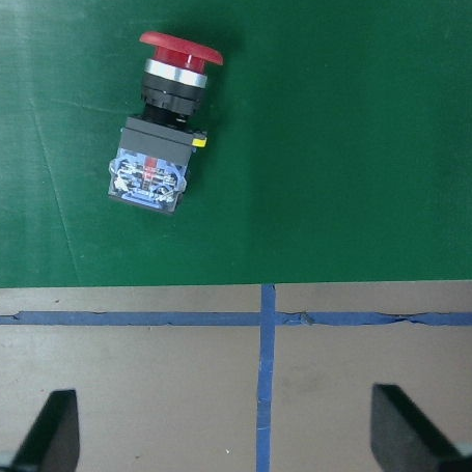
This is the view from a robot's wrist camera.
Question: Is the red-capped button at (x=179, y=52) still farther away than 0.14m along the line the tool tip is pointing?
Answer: No.

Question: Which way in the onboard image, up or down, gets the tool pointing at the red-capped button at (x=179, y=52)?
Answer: Up.

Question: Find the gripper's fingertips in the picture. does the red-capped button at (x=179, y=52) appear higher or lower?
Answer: Higher.

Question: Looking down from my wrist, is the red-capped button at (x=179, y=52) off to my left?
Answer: Yes.

